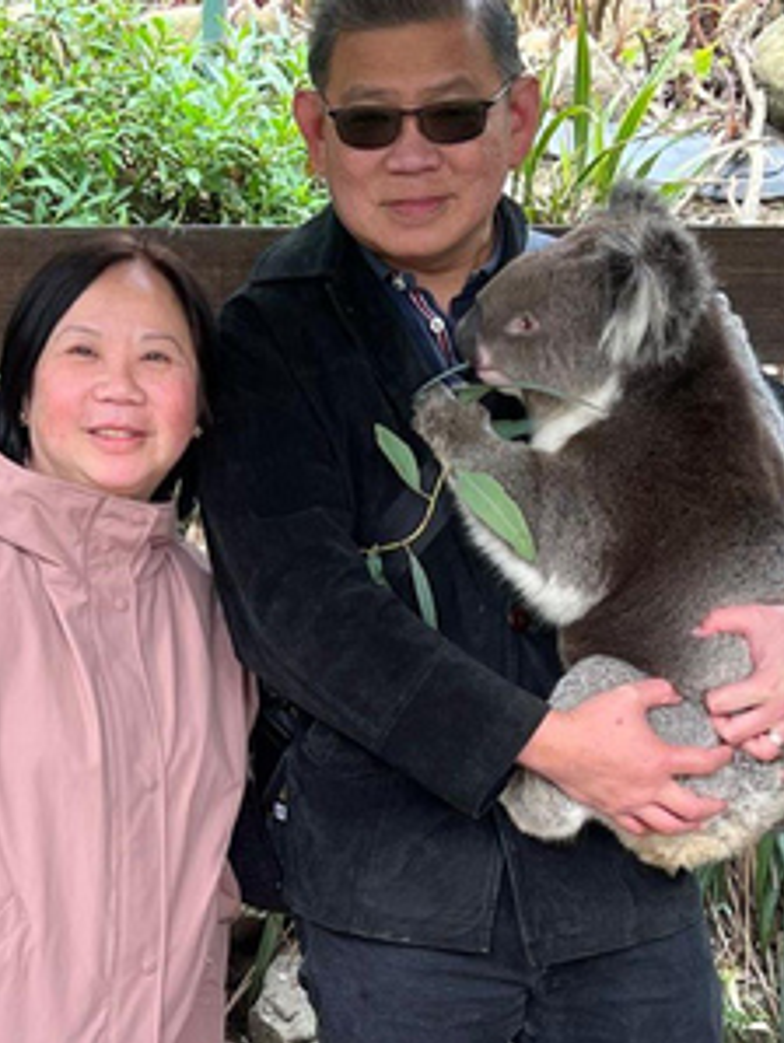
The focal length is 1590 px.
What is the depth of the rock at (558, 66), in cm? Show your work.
Endpoints: (521, 36), (629, 85)
Actual size ≈ 40.8 cm
Size in the image = √((629 − 521)² + (85 − 36)²) = 119 px
Depth = focal length × actual size ÷ size in the image = 1590 × 40.8 ÷ 119 = 545.1 cm
